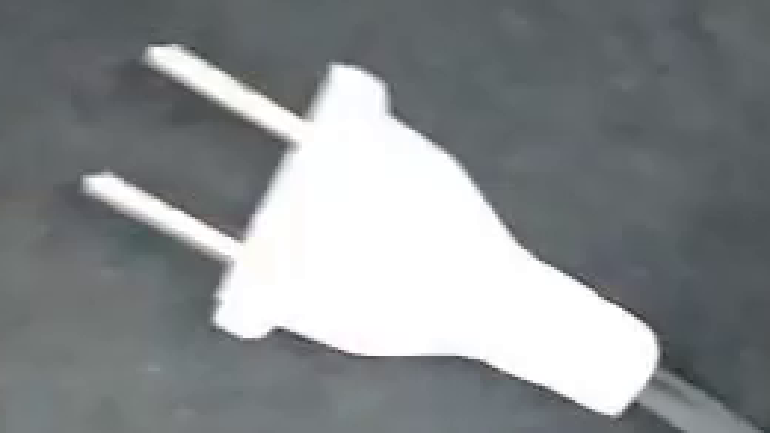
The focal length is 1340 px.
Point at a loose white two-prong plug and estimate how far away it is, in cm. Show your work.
Pixel: (407, 250)
Endpoints: (353, 355), (402, 123)
Size in the image = sqrt((402 - 353)^2 + (355 - 123)^2) = 237 px
True size ≈ 2.3 cm
Distance from the camera = focal length * true size / size in the image = 1340 * 2.3 / 237 = 13.0 cm
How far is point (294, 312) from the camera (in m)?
0.129
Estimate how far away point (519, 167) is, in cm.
12.7
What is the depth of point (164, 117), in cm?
12.2
